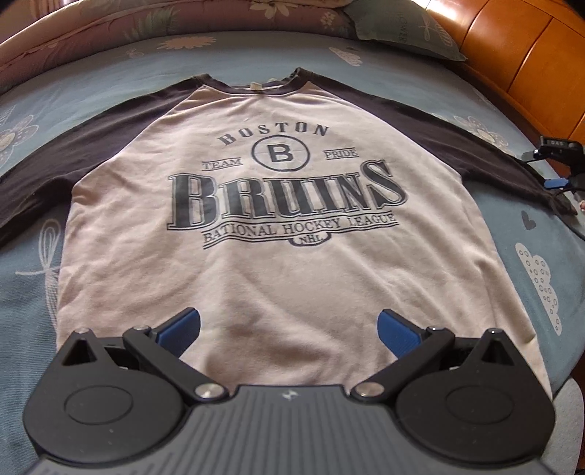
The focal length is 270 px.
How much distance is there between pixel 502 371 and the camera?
5.2 cm

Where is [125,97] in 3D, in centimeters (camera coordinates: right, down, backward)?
(-25.5, -23.2, -32.1)

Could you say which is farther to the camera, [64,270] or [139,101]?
[139,101]

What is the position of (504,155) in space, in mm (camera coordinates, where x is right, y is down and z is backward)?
(412, -173, -383)

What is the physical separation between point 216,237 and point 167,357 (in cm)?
14.0

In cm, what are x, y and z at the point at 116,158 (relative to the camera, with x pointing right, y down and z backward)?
(-18.2, -9.2, -23.4)

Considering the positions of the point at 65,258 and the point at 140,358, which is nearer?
the point at 140,358

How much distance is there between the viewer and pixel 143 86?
34.6 centimetres

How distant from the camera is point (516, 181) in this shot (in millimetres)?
340

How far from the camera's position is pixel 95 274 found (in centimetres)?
16.7

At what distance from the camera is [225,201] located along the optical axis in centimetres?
22.4

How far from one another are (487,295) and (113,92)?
58.1 centimetres

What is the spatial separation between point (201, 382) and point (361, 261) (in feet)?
0.564

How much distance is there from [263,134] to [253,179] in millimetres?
83

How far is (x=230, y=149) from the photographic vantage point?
0.272m

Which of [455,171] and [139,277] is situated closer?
[139,277]

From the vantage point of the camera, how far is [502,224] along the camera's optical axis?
276 mm

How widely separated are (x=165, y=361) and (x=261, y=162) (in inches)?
9.08

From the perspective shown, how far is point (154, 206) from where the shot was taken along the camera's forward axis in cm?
21.5

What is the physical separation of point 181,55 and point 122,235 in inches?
18.63

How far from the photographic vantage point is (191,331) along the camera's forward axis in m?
0.129

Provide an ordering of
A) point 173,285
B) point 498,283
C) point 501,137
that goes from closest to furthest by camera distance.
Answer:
point 173,285 → point 498,283 → point 501,137

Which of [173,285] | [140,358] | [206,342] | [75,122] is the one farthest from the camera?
[75,122]
